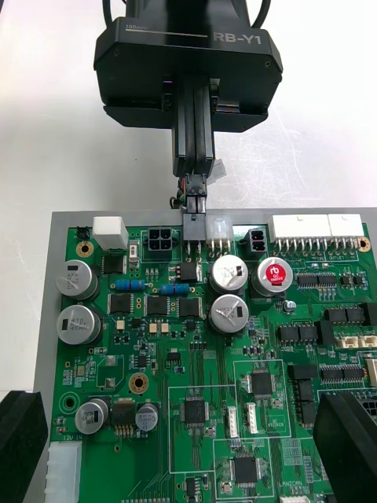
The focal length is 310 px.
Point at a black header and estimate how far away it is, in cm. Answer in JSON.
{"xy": [193, 229], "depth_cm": 17.6}
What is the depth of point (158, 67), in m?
0.186
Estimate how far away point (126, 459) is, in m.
0.141
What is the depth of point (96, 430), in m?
0.141
